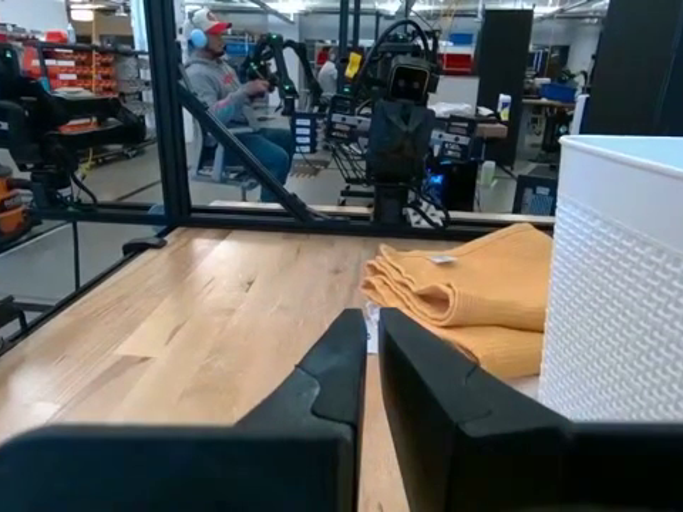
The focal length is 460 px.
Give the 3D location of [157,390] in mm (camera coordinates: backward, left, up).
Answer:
(-359, 146, -107)

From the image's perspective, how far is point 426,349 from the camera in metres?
0.082

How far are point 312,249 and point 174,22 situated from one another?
432 millimetres

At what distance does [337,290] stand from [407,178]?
269 millimetres

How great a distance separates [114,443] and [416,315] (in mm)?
393

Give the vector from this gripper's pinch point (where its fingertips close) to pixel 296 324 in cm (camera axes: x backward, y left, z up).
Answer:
(-36.5, 5.4, -5.2)

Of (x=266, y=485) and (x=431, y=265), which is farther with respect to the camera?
(x=431, y=265)

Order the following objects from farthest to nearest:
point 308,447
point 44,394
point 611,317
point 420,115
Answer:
point 420,115 → point 44,394 → point 611,317 → point 308,447

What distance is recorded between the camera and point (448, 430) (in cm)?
6.3

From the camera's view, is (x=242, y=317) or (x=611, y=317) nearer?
(x=611, y=317)

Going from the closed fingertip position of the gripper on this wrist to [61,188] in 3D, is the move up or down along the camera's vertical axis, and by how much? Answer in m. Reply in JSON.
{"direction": "up", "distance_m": 0.146}

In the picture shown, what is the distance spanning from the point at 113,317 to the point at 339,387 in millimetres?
473

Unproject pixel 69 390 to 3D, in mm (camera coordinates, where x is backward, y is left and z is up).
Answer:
(-360, 219, -108)

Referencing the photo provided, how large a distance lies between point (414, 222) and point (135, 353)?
496 mm

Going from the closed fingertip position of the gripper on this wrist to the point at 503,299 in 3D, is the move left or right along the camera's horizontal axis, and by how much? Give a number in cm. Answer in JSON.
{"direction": "right", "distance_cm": 12.9}

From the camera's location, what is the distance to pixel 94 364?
0.391 metres

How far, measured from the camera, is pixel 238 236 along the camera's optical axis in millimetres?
753

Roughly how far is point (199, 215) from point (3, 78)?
0.374 m

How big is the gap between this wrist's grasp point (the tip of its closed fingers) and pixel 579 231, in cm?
13.6

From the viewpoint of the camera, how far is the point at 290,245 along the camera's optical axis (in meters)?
0.720

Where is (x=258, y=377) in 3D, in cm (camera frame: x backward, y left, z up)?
(-38.0, 6.9, -10.1)

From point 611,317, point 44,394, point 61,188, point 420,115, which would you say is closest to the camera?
point 611,317

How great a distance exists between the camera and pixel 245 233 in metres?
0.771

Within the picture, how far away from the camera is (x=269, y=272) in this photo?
0.612 m

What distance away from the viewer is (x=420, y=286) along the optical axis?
0.428m

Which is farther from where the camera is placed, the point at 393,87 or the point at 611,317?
the point at 393,87

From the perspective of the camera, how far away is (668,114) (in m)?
2.209
